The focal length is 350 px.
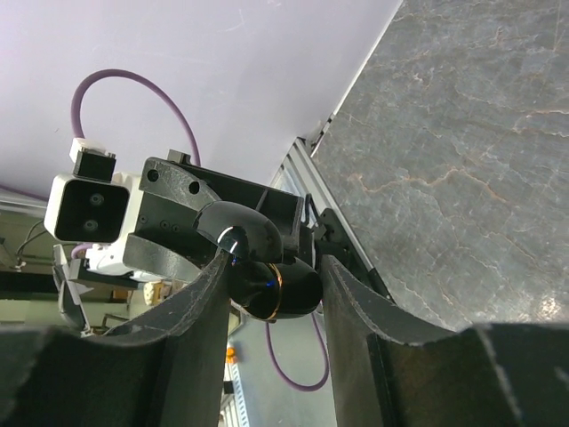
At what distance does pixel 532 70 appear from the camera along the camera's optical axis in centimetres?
35.3

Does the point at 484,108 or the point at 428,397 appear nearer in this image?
the point at 428,397

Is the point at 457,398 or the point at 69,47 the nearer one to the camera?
the point at 457,398

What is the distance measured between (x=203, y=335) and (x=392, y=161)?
46.9cm

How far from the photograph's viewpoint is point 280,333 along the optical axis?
0.672 m

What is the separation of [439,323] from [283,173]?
471 mm

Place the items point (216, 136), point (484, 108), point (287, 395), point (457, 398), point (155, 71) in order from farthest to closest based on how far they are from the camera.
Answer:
point (216, 136), point (287, 395), point (155, 71), point (484, 108), point (457, 398)

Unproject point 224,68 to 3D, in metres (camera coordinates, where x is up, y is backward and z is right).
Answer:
(0.256, -0.611, -0.103)

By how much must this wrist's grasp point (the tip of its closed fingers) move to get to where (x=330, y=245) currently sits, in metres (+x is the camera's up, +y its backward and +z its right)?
(-0.026, -0.384, 0.074)

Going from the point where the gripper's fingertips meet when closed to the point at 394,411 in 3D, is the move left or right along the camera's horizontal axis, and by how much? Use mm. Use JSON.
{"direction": "right", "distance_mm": 21}

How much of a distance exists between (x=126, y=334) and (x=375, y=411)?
0.051m

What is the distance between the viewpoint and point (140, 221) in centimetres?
22.6

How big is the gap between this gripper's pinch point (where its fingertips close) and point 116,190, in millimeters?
149

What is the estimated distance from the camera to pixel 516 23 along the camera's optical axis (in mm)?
376

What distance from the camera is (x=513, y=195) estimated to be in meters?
0.350

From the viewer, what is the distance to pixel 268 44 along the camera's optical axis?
0.602 metres

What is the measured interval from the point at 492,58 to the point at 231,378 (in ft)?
2.624

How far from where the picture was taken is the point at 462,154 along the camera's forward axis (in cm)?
40.6

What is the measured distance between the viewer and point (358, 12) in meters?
0.605

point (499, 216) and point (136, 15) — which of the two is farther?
point (136, 15)

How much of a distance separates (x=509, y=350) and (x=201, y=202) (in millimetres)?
178

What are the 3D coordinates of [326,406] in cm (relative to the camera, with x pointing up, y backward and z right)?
(-29.6, -52.9, 6.7)

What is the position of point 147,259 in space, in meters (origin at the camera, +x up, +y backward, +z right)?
(-0.028, -0.213, -0.083)

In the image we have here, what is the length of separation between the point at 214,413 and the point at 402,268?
398mm

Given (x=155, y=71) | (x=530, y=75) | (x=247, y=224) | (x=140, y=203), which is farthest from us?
(x=155, y=71)

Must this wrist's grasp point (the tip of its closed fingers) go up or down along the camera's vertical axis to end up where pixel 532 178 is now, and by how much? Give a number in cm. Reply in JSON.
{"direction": "up", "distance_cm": 5.6}

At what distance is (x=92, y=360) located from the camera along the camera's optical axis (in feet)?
0.129
